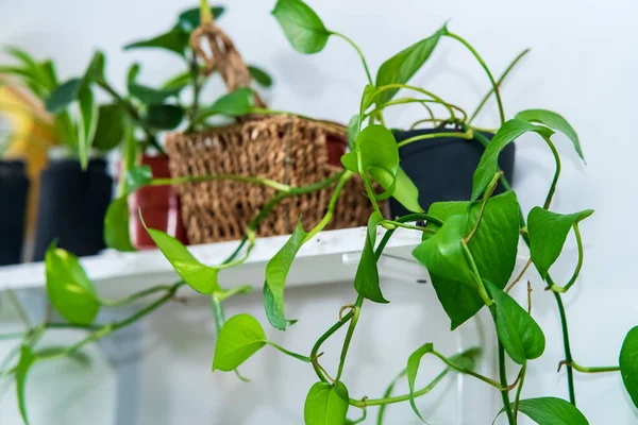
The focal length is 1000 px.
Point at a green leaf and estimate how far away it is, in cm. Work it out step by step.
Pixel: (482, 250)
Edge pixels: (452, 328), (500, 194)
Apparent size = √((500 - 452)² + (328 - 194)²) = 142 px
Actual size ≈ 11.9 cm
Distance = focal length · actual size / apparent size = 1000 · 11.9 / 142 = 83.8 cm
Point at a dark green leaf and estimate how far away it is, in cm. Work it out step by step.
Pixel: (280, 276)
Edge pixels: (270, 323), (300, 218)
Apparent size = √((300 - 270)² + (323 - 218)²) = 109 px
Actual size ≈ 9.7 cm
Distance = focal length · actual size / apparent size = 1000 · 9.7 / 109 = 89.0 cm
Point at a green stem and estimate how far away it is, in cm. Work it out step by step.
Pixel: (486, 70)
Edge pixels: (452, 33), (504, 121)
Apparent size = √((504 - 452)² + (121 - 33)²) = 102 px
Actual size ≈ 10.4 cm
Distance = focal length · actual size / apparent size = 1000 · 10.4 / 102 = 102.0 cm
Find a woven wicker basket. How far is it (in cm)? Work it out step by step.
Pixel: (256, 158)
Edge pixels: (192, 44), (352, 226)
Apparent size = √((352 - 192)² + (226 - 44)²) = 242 px
Actual size ≈ 26.9 cm
Distance = focal length · actual size / apparent size = 1000 · 26.9 / 242 = 111.2 cm
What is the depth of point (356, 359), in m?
1.176
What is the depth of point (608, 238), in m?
1.034
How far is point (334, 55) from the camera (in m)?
1.264
